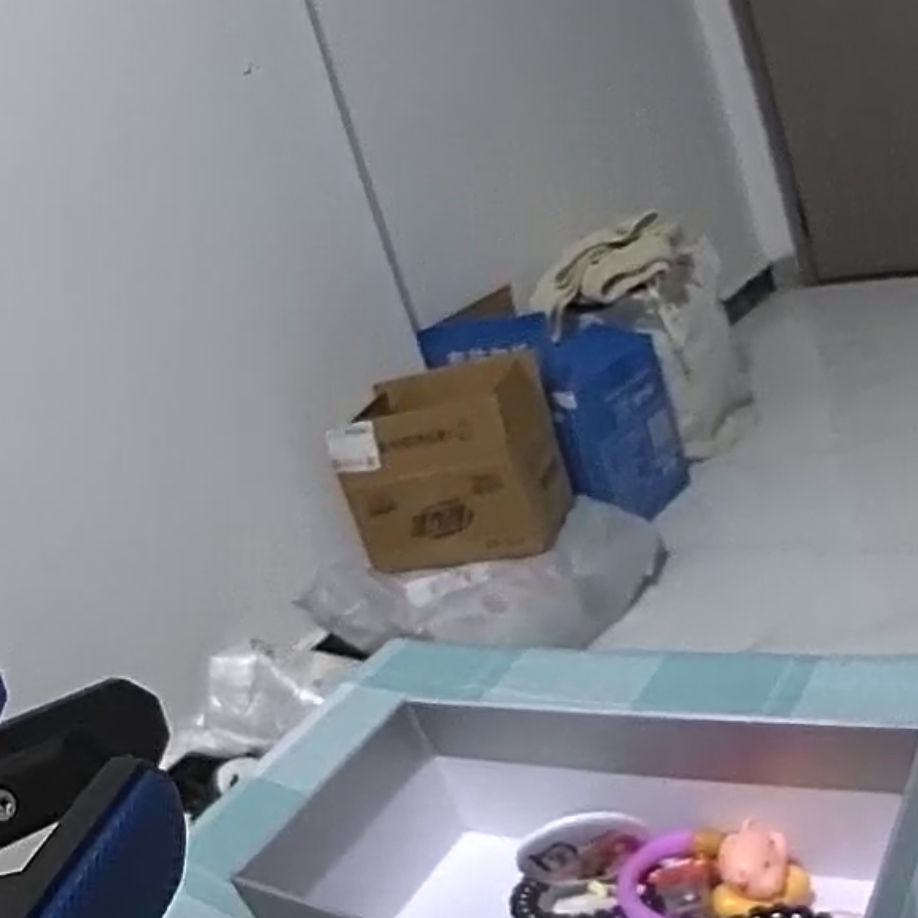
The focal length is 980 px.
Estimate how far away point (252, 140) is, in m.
1.231
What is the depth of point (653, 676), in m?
0.416
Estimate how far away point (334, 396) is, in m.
1.363
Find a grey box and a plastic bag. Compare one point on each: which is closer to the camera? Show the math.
Grey box: at (387, 882), depth ≈ 31.1 cm
Plastic bag: at (564, 595), depth ≈ 122.0 cm
Comparison: 31.1 < 122.0
Closer: grey box
